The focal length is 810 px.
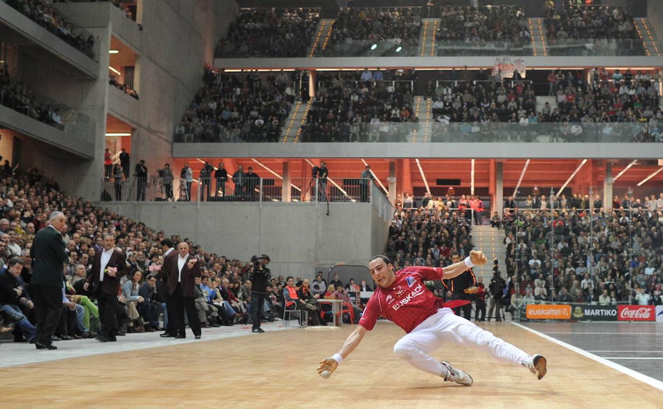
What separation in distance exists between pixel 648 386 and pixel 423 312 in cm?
214

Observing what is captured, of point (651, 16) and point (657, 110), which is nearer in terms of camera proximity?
point (657, 110)

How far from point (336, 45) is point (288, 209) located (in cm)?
1832

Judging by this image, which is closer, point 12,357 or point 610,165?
point 12,357

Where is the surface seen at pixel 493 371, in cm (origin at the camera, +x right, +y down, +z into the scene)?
(181, 186, 908)

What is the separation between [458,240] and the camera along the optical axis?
3216cm

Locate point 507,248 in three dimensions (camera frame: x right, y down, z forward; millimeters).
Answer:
(6177, 1561, 28656)

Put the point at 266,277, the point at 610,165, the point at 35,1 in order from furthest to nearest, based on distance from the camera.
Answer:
the point at 610,165
the point at 35,1
the point at 266,277

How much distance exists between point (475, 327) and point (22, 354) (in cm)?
593

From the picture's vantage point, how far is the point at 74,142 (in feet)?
99.0

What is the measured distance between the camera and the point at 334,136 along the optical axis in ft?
128

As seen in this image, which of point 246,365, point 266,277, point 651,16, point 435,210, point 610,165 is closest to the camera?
point 246,365

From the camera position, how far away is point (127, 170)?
33188 mm

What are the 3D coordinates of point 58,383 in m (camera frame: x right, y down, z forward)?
(-2.38, 1.56, 7.12)

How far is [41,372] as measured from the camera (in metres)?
7.99

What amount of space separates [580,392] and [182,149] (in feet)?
113

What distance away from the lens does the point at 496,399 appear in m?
6.48

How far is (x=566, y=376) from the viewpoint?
842cm

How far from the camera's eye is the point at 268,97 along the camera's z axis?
43.1 metres

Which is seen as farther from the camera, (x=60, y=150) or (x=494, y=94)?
(x=494, y=94)

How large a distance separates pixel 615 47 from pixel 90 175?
28648 millimetres

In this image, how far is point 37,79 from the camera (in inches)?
1254

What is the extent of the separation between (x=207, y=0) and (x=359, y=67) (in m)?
9.11
